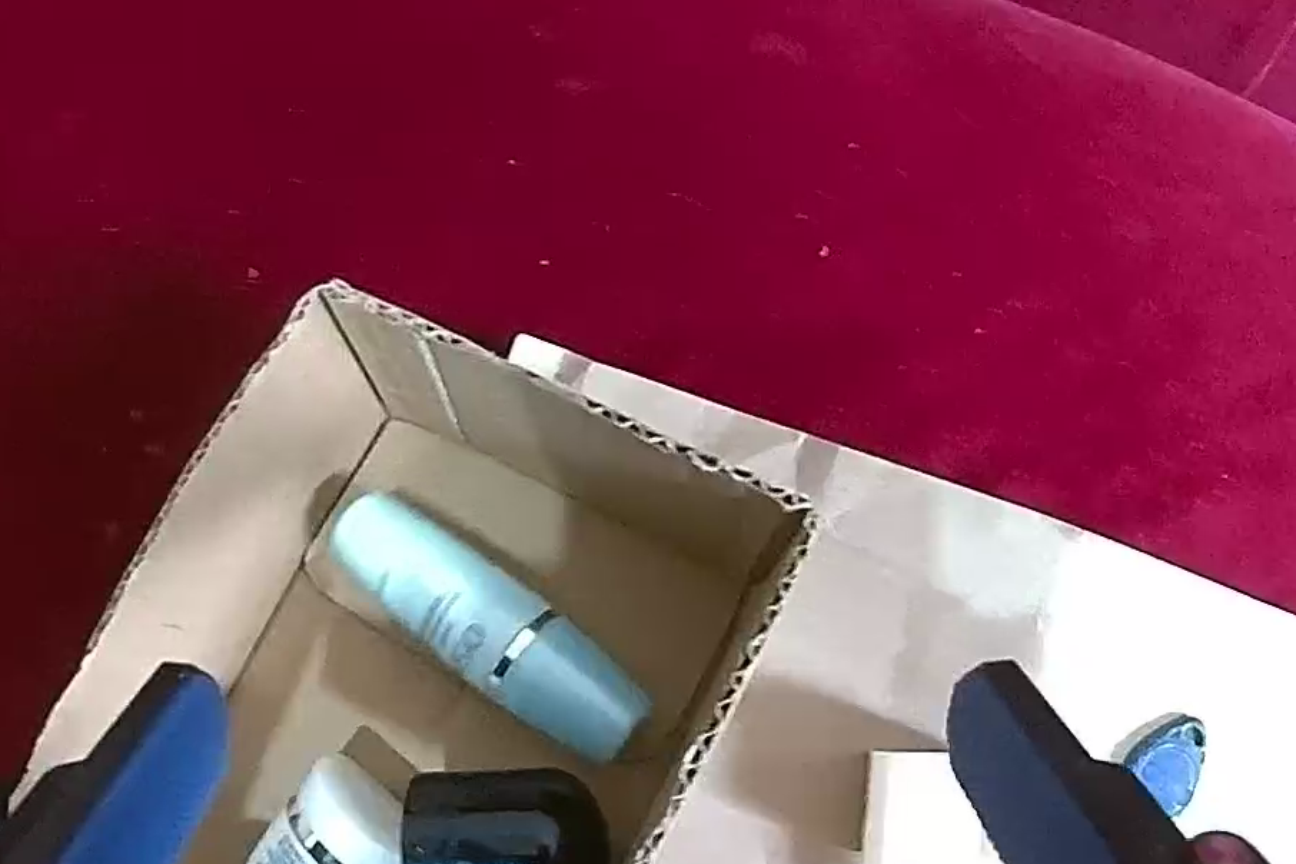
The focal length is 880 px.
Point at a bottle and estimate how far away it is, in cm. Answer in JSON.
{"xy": [488, 627], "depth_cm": 19.0}
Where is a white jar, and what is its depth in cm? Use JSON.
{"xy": [324, 856], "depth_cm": 16.4}
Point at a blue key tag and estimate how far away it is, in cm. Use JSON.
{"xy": [1160, 763], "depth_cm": 18.5}
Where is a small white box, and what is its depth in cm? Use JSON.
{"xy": [910, 820], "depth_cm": 17.5}
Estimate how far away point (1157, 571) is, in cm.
19.9
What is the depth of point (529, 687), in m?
0.187
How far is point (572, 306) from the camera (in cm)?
25.3
